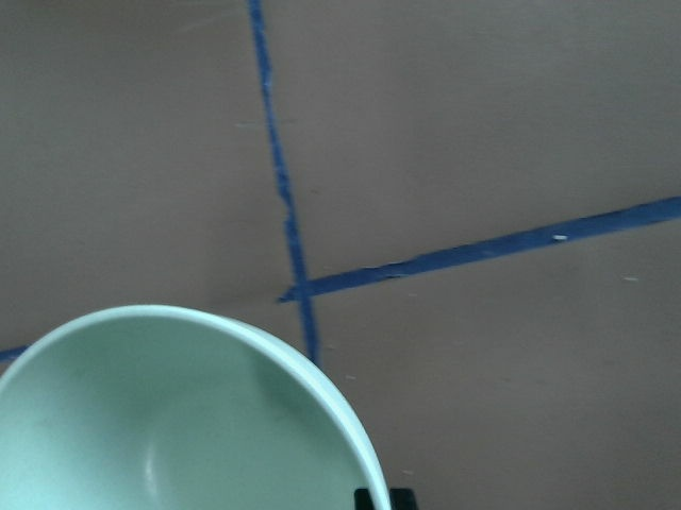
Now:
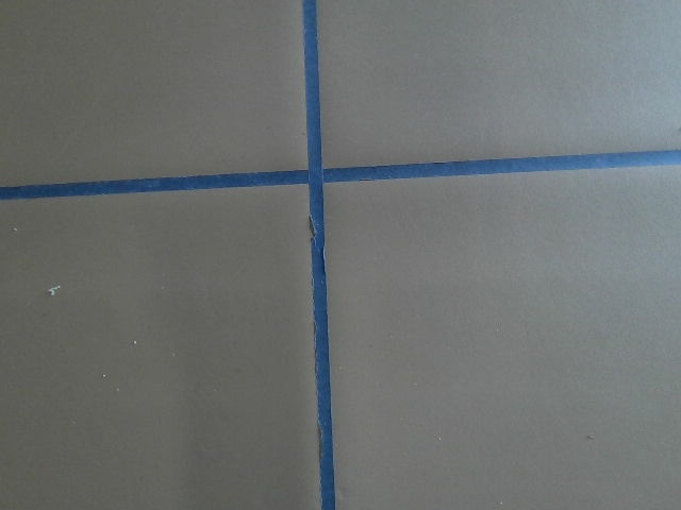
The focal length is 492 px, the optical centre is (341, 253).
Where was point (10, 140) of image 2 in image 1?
[584, 147]
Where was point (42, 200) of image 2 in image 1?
[663, 226]
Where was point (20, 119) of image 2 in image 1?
[596, 112]
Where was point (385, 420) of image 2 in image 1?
out of view
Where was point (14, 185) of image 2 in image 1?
[606, 212]
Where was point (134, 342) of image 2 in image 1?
out of view
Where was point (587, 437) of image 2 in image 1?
out of view
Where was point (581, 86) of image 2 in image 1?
out of view
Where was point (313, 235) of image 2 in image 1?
out of view
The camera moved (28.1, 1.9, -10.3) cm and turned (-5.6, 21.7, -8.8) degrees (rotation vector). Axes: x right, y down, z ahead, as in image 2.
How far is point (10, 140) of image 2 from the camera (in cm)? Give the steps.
Same point in image 1: (584, 147)
Lens distortion: small
Without the rotation = (584, 147) rotated by (5.6, -21.7, 8.8) degrees = (399, 131)
Shift in x = 399 - 10 = 389 px
Pixels from centre = 399 - 341 = 58 px
Depth = (focal length × move right - pixels from centre × move ahead) / shift = (492 × 28.1 - 58 × (-10.3)) / 389 = (13825.2 - (-597.4)) / 389 = 14422.6 / 389 = 37.1 cm
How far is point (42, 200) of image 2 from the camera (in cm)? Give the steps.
Same point in image 1: (663, 226)
Lens distortion: small
Without the rotation = (663, 226) rotated by (5.6, -21.7, 8.8) degrees = (446, 214)
Shift in x = 446 - 42 = 404 px
Pixels from centre = 446 - 341 = 105 px
Depth = (focal length × move right - pixels from centre × move ahead) / shift = (492 × 28.1 - 105 × (-10.3)) / 404 = (13825.2 - (-1081.5)) / 404 = 14906.7 / 404 = 36.9 cm
